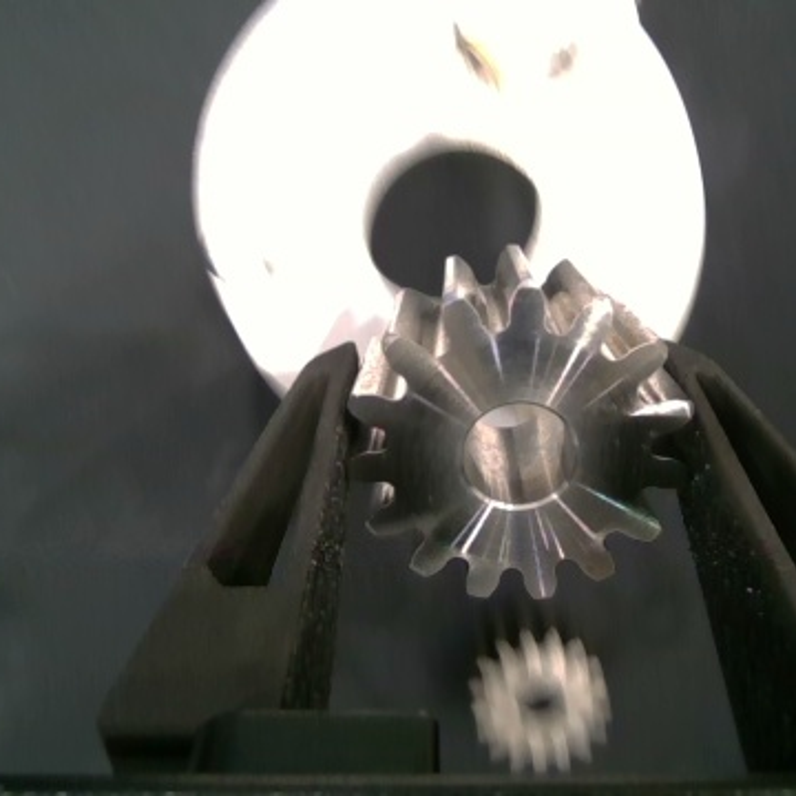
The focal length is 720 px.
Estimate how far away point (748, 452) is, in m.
0.096
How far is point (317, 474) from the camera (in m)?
0.090
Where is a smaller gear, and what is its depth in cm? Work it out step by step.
Position in the image: (540, 688)
Edges: (473, 707), (607, 695)
Span in the image = sqrt((607 - 473)^2 + (707 - 695)^2) = 135 px
True span: about 4.2 cm
Distance = focal length * true span / span in the image = 720 * 4.2 / 135 = 22.4 cm
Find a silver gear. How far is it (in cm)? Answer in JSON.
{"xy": [514, 396], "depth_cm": 10.0}
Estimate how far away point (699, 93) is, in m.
0.196
